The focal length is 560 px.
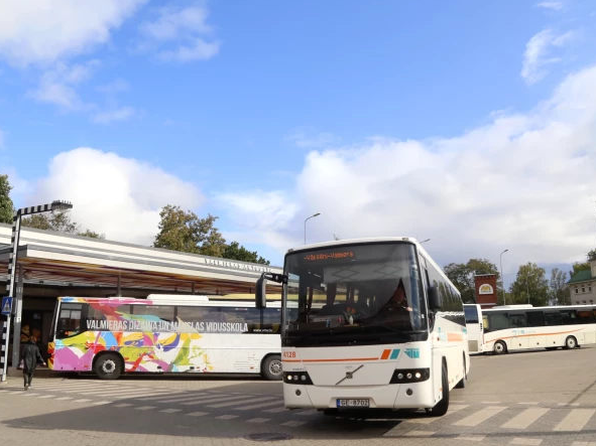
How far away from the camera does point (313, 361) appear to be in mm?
9042

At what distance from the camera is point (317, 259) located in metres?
9.68

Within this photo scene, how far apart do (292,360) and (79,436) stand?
3.82 m

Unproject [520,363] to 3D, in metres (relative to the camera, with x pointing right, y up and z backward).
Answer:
(10.27, -6.51, -25.96)

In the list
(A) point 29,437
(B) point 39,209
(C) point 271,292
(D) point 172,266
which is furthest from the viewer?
(C) point 271,292

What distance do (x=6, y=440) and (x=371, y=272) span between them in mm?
6513

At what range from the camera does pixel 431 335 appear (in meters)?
8.96

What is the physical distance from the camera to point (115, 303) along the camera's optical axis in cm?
2096

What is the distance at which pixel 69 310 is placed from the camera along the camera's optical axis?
2063 centimetres

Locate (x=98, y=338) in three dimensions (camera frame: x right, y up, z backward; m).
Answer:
(-7.36, -4.28, -20.75)

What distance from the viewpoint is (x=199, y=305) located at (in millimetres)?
21167

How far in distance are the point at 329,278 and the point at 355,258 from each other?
551mm

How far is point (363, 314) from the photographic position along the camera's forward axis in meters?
8.92

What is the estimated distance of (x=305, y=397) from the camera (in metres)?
9.05

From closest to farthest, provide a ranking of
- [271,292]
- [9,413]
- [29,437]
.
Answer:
[29,437]
[9,413]
[271,292]

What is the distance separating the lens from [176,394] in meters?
16.1

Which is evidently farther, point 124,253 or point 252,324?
point 124,253

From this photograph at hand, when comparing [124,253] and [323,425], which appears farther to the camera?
[124,253]

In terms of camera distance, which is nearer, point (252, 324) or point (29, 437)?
point (29, 437)

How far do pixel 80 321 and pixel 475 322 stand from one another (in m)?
24.1

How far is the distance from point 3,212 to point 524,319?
36064mm

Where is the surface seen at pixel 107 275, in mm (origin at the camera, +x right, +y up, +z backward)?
(-9738, -2688, -28790)

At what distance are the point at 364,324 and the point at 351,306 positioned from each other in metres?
0.36
